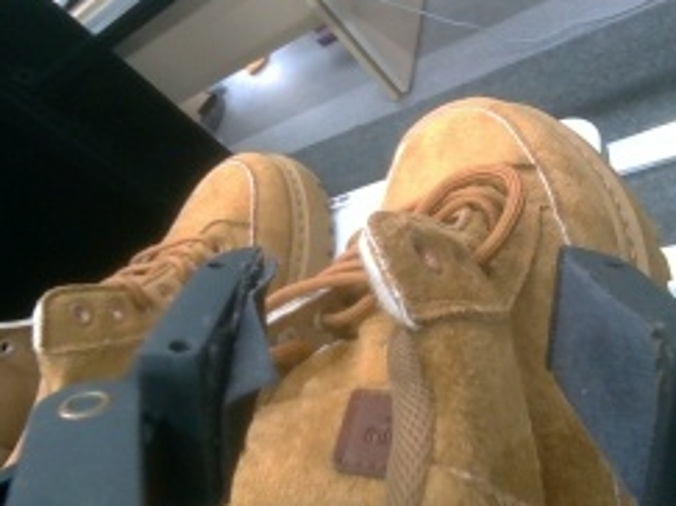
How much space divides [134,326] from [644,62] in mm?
1364

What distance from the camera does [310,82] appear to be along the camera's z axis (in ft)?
7.516

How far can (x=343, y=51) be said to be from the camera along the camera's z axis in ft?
7.352

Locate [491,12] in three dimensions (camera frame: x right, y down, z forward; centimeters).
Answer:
(44.8, -70.3, 174.8)

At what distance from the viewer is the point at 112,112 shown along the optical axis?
1473 millimetres

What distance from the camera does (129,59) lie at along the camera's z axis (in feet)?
6.972

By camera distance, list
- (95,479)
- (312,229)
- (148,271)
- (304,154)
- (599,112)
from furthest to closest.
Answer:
(304,154)
(599,112)
(312,229)
(148,271)
(95,479)

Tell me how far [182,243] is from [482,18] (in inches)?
65.98

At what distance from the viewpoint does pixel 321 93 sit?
2.190 m

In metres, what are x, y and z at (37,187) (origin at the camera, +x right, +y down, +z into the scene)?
(-0.717, -0.157, 1.462)

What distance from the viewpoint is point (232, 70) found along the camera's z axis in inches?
80.95

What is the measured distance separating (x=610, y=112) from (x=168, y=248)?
122.0 cm

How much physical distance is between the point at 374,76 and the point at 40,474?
1813mm

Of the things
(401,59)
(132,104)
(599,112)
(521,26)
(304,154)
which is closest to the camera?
(599,112)

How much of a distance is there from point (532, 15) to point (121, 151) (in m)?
1.138

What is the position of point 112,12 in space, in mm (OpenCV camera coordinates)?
(-463, -496, 1252)

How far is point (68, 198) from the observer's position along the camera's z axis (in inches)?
59.22

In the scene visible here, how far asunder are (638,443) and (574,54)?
1.555 m

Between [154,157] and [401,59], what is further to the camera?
[401,59]

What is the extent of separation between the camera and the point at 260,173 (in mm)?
372

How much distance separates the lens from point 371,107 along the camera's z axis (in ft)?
6.338

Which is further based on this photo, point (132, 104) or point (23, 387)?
point (132, 104)

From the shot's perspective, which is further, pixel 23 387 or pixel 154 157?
pixel 154 157
